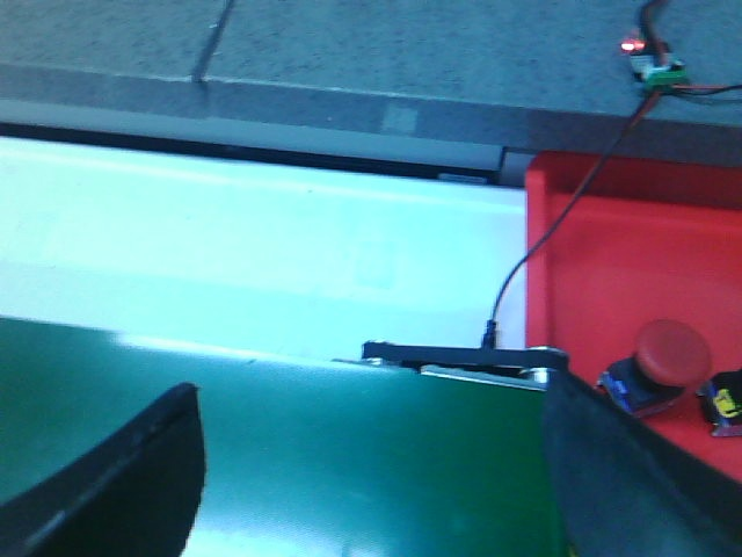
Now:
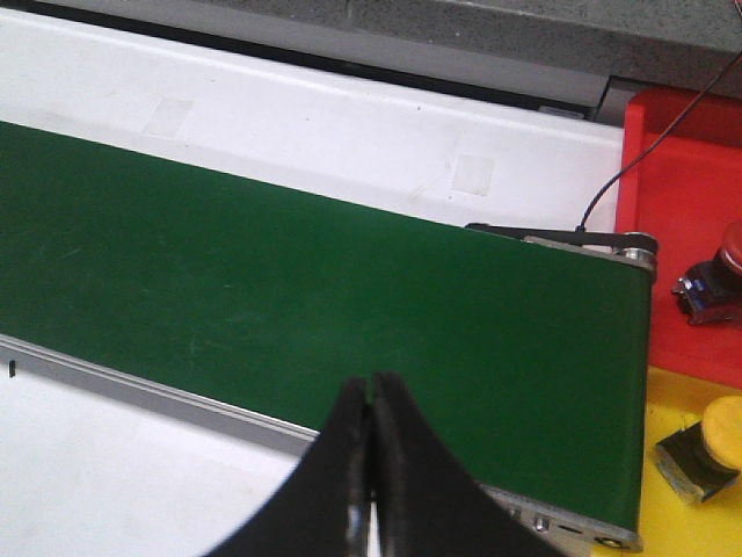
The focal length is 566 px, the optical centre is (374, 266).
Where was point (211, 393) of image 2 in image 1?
out of view
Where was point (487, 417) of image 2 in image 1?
out of view
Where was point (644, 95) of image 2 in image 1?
[542, 159]
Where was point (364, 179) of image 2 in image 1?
[255, 285]
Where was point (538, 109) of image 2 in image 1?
[437, 177]
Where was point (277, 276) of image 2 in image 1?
hidden
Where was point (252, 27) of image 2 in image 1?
[114, 120]
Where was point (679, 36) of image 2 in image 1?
[567, 103]
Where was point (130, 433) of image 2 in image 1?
out of view
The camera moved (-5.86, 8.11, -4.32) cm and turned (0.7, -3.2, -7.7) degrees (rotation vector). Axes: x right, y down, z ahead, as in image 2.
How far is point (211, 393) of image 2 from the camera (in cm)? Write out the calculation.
In image 1: out of view, so can't triangulate
Depth: about 30.6 cm
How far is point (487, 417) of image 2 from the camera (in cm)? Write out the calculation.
In image 1: out of view, so can't triangulate
Depth: about 29.4 cm
